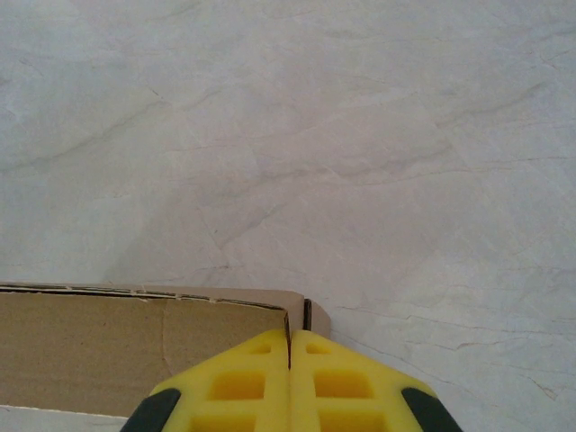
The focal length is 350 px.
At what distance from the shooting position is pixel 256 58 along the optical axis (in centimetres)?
35.0

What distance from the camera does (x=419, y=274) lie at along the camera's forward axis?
0.250 metres

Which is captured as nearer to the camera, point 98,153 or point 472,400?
point 472,400

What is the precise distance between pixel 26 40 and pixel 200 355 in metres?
0.489

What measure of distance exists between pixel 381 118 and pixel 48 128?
13.10 inches

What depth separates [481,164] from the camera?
0.272 metres

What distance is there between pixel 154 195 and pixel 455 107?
0.269 metres

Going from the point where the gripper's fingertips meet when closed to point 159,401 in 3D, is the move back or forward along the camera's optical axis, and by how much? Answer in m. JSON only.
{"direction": "back", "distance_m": 0.032}

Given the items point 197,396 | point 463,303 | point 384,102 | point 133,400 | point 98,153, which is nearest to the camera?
point 197,396

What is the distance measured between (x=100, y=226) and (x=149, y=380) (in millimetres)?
229

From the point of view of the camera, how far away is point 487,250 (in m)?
0.249

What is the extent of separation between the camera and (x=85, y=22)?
0.415 metres

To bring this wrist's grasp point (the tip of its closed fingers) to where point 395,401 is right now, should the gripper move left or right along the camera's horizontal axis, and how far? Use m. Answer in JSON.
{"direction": "right", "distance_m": 0.017}

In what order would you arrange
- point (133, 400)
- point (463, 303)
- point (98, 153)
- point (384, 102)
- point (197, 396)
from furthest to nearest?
1. point (98, 153)
2. point (384, 102)
3. point (463, 303)
4. point (133, 400)
5. point (197, 396)

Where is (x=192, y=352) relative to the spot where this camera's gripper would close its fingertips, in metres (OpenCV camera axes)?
(-0.031, 0.009, 0.022)

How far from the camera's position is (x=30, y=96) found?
384 millimetres

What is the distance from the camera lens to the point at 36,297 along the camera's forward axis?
0.418 feet

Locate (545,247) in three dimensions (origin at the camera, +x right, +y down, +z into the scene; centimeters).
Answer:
(18.2, 2.1, 24.3)

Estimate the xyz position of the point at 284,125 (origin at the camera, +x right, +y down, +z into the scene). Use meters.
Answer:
(0.001, -0.082, 0.315)

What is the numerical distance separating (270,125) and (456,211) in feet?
0.558

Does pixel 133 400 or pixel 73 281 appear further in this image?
pixel 73 281

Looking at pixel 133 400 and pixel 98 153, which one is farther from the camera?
pixel 98 153

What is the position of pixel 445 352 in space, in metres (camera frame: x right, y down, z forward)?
(0.105, 0.088, 0.229)

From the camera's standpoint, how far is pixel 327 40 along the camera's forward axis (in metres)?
0.343

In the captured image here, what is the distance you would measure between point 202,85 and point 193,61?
3.5 centimetres

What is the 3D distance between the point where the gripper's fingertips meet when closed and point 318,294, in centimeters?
16.7

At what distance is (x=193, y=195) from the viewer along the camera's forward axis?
304 millimetres
